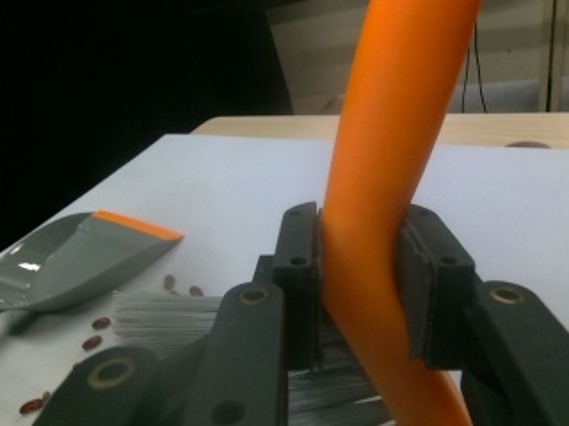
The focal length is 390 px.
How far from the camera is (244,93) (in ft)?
4.302

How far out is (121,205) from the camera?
0.519m

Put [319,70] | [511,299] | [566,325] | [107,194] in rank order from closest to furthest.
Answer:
[511,299] → [566,325] → [107,194] → [319,70]

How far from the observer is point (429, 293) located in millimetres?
72

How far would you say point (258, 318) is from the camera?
0.064 metres

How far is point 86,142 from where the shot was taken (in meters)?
0.940

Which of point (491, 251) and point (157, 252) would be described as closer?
point (491, 251)

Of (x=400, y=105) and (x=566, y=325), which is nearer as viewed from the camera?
(x=400, y=105)

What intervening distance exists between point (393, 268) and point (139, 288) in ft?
1.055

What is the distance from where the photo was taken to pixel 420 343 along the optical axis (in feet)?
0.254

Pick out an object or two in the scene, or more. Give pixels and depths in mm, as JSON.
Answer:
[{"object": "brush", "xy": [363, 284], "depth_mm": 87}]

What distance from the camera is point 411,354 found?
0.083m

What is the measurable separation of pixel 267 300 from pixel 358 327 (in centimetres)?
3.0

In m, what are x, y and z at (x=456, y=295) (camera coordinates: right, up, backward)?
(0.033, -0.016, -0.070)

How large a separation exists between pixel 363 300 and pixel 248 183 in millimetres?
372

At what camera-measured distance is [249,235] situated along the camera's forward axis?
36.9 centimetres

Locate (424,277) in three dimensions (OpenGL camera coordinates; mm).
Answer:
(27, -13, -73)

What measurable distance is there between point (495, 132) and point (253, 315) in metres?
0.417
